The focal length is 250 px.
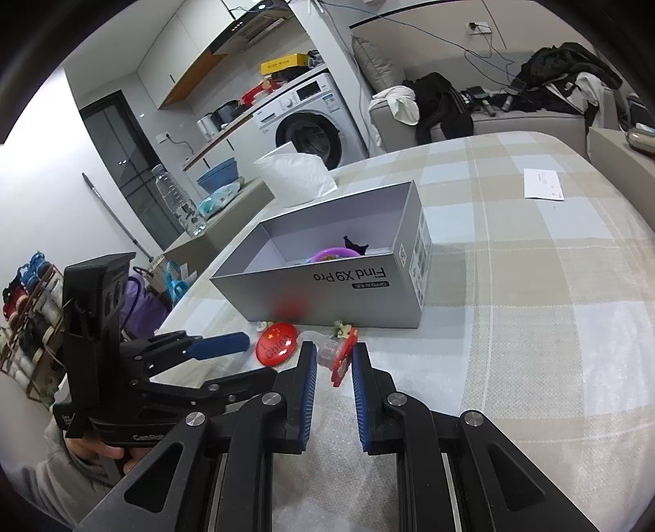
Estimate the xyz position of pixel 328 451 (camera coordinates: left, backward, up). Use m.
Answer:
(0.004, -0.124, -0.097)

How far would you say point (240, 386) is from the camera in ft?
0.482

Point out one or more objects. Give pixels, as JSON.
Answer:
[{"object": "white paper", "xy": [543, 184]}]

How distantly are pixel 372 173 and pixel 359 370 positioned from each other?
1.407 ft

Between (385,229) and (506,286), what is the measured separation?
4.72 inches

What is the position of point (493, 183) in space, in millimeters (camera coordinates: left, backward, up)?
(-195, -247, 124)

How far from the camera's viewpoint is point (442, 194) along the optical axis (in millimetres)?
278

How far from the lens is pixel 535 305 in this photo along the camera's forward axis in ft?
0.414

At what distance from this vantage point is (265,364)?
0.638 ft

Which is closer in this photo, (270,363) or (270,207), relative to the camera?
(270,363)

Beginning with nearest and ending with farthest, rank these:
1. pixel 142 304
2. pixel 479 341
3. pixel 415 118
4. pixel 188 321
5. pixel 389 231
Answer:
pixel 479 341
pixel 389 231
pixel 188 321
pixel 415 118
pixel 142 304

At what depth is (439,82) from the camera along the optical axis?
93.7 cm

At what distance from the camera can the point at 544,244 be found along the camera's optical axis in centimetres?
15.3

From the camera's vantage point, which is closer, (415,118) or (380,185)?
(380,185)

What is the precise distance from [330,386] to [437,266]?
12.6 cm

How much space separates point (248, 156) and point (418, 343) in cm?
197.2

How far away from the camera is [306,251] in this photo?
285 millimetres

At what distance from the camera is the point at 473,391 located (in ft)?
0.370
